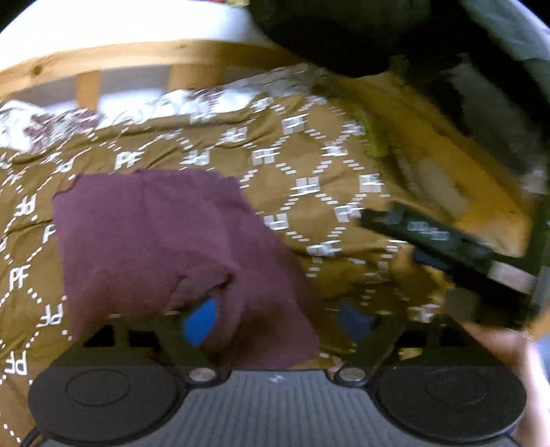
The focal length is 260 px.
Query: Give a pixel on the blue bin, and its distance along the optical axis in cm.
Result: No blue bin in view, so I can't say.
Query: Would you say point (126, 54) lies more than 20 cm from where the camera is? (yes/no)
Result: yes
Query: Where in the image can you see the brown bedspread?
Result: (309, 154)
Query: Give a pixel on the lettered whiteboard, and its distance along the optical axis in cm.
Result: The camera can't see the lettered whiteboard from here.
